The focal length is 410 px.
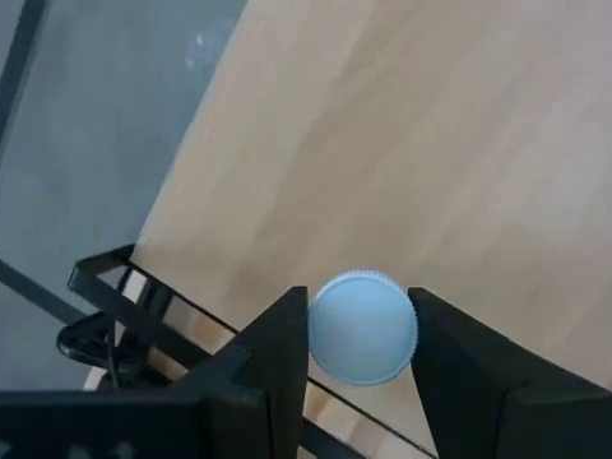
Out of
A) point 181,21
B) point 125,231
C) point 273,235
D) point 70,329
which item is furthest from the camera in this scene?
point 125,231

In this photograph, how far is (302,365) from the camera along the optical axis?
8.9 cm

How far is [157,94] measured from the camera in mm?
1202

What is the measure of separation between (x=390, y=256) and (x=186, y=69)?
1.17 meters

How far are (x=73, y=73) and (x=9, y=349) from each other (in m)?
0.99

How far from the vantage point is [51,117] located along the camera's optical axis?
1307 mm

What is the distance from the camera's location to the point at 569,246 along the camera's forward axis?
0.15 metres

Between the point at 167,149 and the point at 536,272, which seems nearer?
the point at 536,272

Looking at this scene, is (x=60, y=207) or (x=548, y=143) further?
(x=60, y=207)

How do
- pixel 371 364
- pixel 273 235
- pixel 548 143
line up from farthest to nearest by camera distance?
pixel 273 235 → pixel 548 143 → pixel 371 364

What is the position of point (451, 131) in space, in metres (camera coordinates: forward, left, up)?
(0.152, -0.055, 0.036)

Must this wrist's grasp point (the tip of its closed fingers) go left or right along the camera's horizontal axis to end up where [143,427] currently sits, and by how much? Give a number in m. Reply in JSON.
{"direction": "left", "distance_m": 0.028}

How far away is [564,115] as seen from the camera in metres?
0.14

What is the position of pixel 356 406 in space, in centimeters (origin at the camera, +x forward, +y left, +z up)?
(17.4, -2.2, -7.5)

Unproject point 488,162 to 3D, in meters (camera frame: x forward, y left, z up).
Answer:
(0.151, -0.068, 0.025)

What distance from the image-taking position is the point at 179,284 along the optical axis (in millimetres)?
187

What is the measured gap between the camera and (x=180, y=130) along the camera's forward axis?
119.8cm

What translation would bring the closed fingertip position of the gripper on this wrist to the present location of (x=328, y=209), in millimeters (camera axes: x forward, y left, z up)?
(58, 5, 28)

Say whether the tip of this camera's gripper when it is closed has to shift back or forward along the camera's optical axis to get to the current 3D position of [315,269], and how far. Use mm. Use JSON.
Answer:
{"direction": "forward", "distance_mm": 62}

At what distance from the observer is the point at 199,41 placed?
3.773 ft

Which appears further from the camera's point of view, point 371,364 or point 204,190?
point 204,190

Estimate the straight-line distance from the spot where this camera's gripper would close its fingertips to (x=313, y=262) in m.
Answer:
0.06

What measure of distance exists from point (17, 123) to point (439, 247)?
61.91 inches

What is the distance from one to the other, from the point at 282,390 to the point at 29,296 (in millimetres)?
1662

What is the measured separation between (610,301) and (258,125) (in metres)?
0.15

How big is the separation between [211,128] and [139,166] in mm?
1173

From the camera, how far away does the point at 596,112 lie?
140mm
